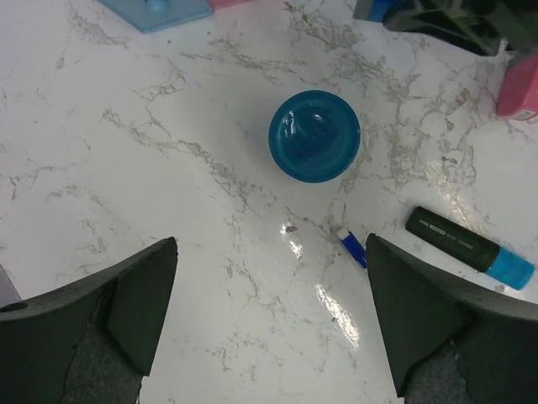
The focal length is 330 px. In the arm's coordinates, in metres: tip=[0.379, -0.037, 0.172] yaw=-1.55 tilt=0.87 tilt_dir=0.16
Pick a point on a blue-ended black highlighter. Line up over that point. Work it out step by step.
Blue-ended black highlighter: pixel (482, 254)
Going straight down, the gripper lands at: (301, 219)
Error right in the picture ≈ 0.152 m
Error up in the picture ≈ -0.028 m
Picture right, in the arm's axes = (cos(yaw), sin(yaw)) = (cos(-1.55), sin(-1.55)) = (0.021, -1.000)
Picture up, in the arm's axes = (-sin(yaw), cos(yaw)) = (1.000, 0.021)
Move = error right × picture right + error up × picture up = 0.152 × (0.021, -1.000) + (-0.028) × (1.000, 0.021) = (-0.025, -0.153) m
Target = tip + move = (0.379, -0.037) + (-0.025, -0.153) = (0.354, -0.190) m
Length of the move = √((-0.025)² + (-0.153)²) = 0.155 m
Lined up before moving (within 0.02 m)? 0.155 ≥ 0.02, so no
